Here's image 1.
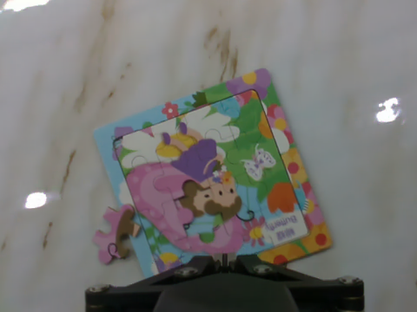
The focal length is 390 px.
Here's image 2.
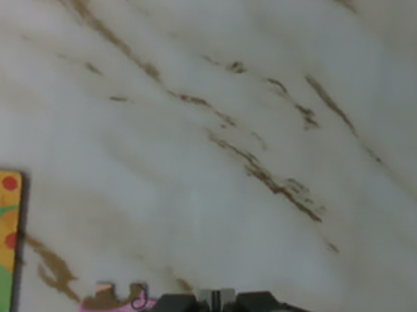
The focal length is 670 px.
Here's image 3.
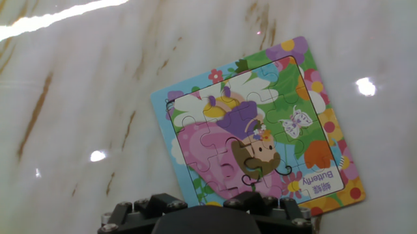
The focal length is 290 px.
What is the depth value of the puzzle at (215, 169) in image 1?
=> 0.309 meters from the camera.
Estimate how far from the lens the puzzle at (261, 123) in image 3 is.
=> Maybe 0.257 meters.
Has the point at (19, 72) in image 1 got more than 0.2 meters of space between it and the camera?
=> Yep
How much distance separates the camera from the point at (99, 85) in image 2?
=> It's roughly 0.409 meters from the lens.
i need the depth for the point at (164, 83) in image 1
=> That's 0.318 meters.
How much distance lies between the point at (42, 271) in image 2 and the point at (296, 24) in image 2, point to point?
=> 0.217 meters or so.
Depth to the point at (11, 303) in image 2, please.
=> 0.429 meters.
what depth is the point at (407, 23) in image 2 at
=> About 0.393 meters from the camera.
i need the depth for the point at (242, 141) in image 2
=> About 0.408 meters from the camera.
